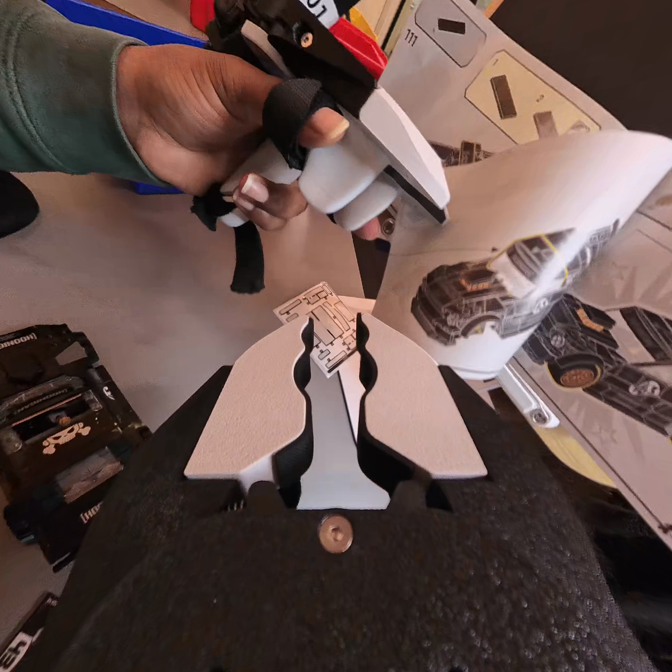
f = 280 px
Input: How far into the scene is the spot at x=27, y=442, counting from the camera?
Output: 0.169 m.
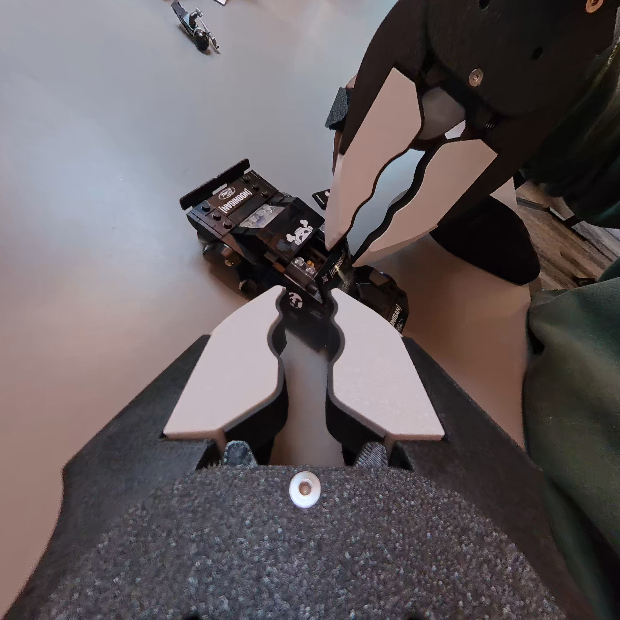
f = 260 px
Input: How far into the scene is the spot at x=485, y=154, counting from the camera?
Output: 0.131 m.
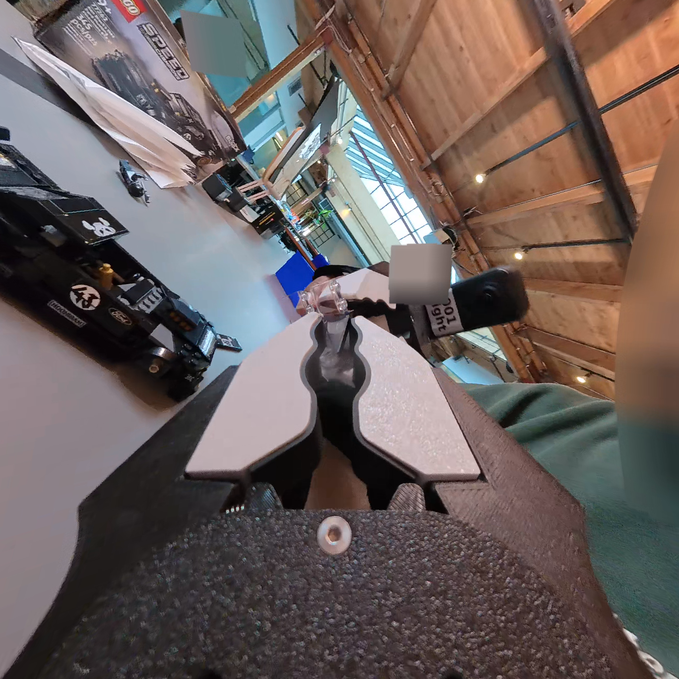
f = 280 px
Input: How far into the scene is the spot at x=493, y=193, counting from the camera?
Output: 4.030 m.
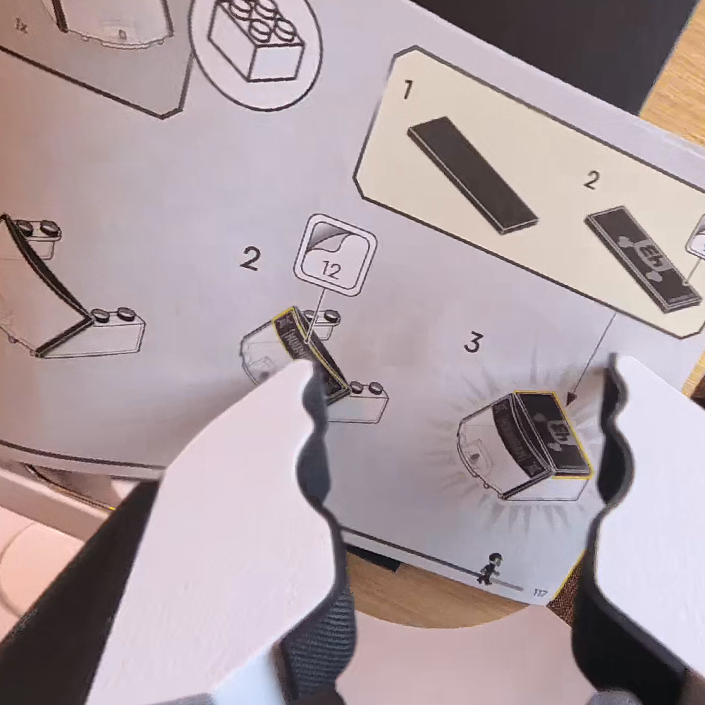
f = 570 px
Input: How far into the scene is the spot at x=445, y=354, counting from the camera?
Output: 0.130 m.
